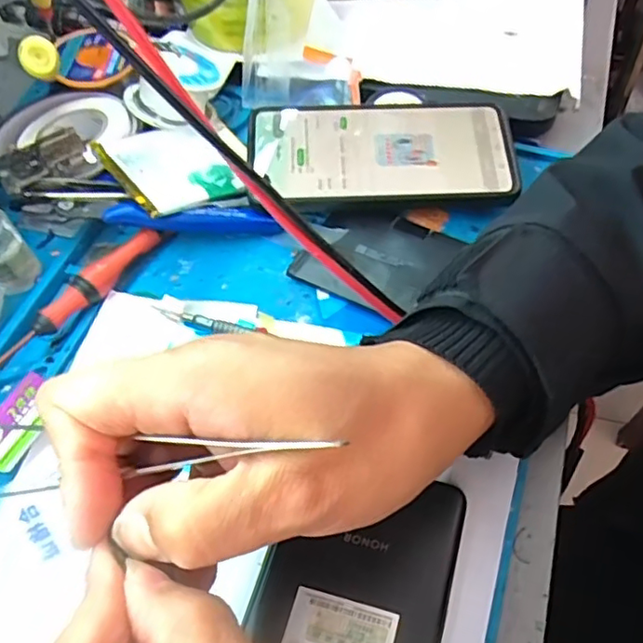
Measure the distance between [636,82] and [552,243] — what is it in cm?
148.0

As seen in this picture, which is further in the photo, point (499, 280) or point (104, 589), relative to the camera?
point (499, 280)

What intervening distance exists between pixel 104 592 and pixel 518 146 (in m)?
0.34

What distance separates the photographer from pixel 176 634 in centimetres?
14.5

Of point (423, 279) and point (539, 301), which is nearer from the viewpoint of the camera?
point (539, 301)

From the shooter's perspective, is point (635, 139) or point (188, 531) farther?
point (635, 139)

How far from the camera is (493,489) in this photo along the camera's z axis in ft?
0.82

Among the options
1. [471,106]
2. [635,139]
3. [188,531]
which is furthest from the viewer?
[471,106]

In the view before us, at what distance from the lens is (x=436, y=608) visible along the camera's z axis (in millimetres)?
223

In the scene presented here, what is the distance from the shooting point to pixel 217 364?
0.17 m

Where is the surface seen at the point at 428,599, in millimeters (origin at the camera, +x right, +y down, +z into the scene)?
(42, 109, 224)

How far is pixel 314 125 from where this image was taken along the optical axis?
365 millimetres

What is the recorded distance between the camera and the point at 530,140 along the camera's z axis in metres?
0.38

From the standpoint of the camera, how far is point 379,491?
16.6 centimetres

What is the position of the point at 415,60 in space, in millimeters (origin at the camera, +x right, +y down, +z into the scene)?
(80, -213, 521)

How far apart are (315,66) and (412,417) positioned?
285mm

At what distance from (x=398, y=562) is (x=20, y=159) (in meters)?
0.29

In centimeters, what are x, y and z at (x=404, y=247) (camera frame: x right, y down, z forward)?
(4.6, -4.0, 33.2)

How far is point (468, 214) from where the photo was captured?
13.67 inches

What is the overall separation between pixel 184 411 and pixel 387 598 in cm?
12.0

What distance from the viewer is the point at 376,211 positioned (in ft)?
1.12

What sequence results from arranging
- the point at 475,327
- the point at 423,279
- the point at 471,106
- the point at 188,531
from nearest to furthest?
the point at 188,531, the point at 475,327, the point at 423,279, the point at 471,106

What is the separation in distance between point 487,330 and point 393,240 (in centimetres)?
14.4
